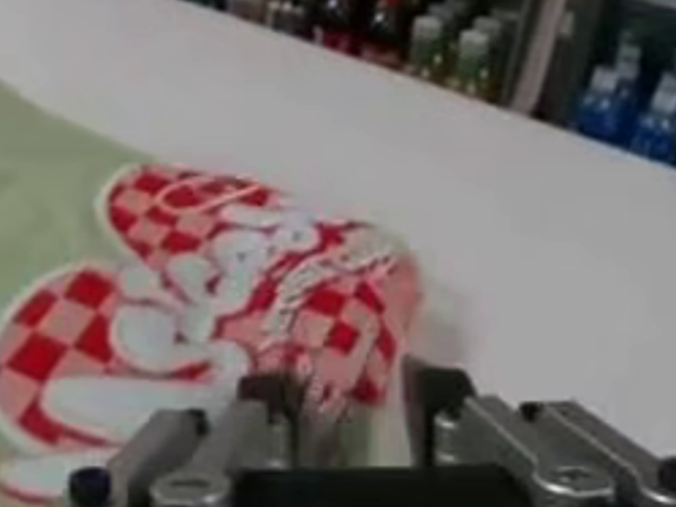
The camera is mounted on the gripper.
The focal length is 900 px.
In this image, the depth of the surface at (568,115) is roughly 117 cm.
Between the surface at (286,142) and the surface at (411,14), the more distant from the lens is the surface at (411,14).
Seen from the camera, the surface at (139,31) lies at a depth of 50 cm.
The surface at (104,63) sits 46 cm from the camera.
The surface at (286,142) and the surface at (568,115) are 82 cm apart.
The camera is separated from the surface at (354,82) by 49 cm.
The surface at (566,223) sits 40 cm from the camera.
